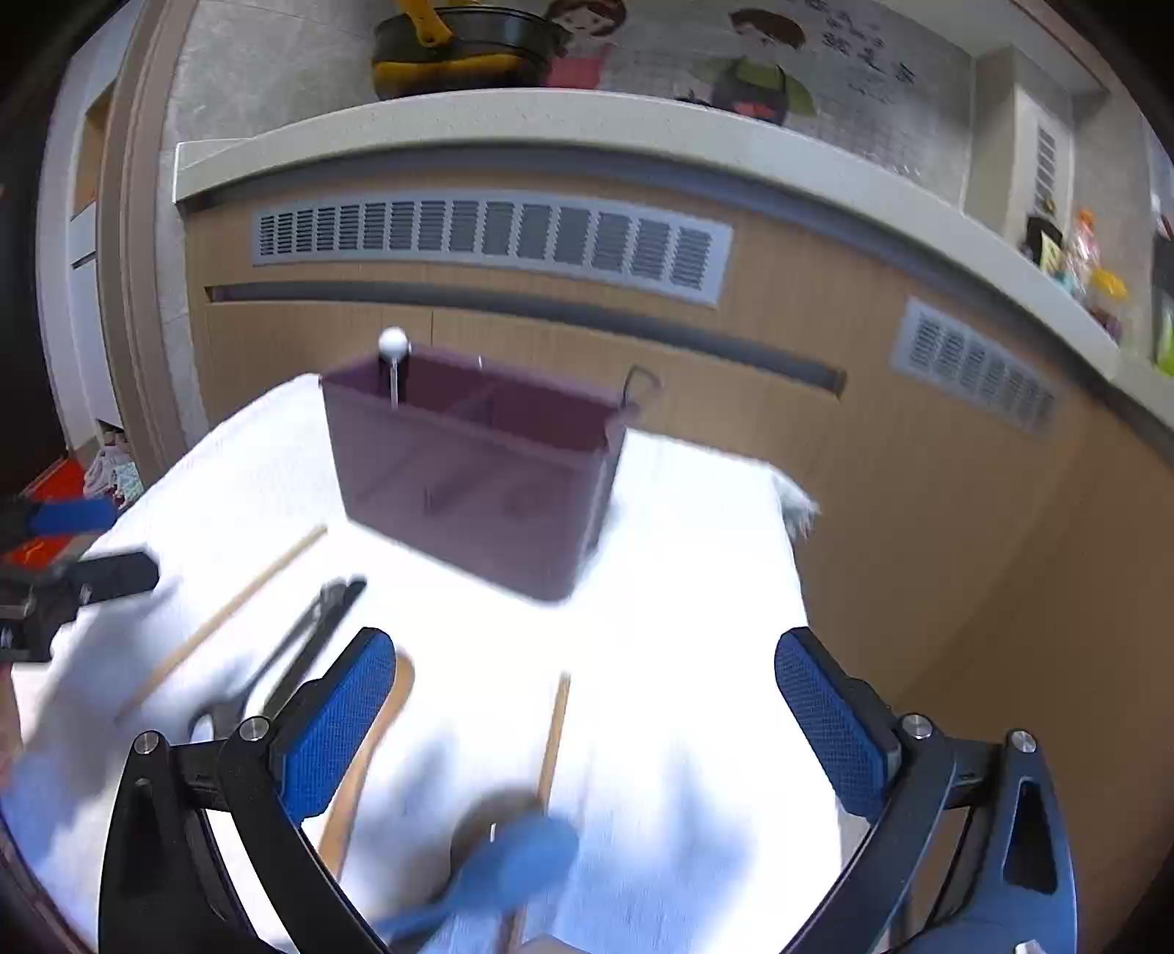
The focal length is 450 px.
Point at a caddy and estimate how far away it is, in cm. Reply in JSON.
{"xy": [470, 470], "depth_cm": 22.7}
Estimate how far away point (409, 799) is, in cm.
15.7
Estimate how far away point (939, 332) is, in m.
0.336
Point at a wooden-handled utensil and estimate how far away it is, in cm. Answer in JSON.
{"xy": [555, 734], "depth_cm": 19.8}
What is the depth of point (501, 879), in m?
0.117
